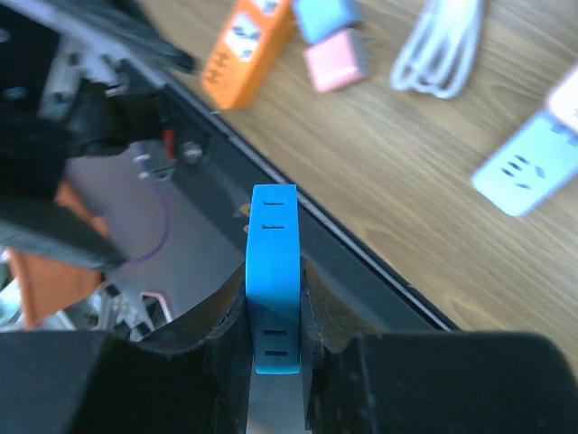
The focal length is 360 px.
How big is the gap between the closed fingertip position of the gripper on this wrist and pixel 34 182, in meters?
0.130

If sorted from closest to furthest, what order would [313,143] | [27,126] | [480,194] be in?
1. [27,126]
2. [480,194]
3. [313,143]

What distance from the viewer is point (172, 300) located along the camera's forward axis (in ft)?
2.225

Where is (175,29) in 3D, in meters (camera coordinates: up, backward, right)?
(0.236, -0.439, -0.143)

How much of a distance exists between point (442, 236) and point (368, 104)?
13.9cm

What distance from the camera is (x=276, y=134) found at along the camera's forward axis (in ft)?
1.318

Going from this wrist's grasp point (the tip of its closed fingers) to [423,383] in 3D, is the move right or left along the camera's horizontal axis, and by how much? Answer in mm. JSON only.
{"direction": "right", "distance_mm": 17}

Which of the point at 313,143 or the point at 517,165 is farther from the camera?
the point at 313,143

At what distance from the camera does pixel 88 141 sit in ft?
1.306

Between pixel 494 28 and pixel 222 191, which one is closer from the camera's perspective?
pixel 494 28

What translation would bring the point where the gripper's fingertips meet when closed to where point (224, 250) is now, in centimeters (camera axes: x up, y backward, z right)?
(-2.7, -38.2, -9.3)

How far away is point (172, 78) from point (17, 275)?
1.464 ft

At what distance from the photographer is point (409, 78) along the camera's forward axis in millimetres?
273

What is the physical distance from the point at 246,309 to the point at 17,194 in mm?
138

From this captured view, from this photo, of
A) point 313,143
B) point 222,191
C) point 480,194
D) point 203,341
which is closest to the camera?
point 203,341

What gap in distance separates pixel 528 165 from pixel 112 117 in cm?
41.6

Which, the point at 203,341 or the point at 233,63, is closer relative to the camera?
the point at 203,341

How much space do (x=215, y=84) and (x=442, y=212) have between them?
0.269m

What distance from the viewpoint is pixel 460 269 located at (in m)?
0.329

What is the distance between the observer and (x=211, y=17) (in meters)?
0.399

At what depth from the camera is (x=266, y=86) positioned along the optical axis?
38.7cm

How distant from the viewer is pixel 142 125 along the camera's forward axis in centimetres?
46.0

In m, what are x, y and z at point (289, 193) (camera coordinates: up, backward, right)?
(0.010, -0.134, 0.000)

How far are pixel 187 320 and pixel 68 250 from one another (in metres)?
0.081

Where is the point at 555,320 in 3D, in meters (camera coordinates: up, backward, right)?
(-0.084, -0.295, 0.222)

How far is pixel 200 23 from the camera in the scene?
41.3 cm

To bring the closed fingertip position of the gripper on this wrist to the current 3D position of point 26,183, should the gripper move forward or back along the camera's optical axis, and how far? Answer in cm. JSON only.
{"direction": "forward", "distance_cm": 2.4}
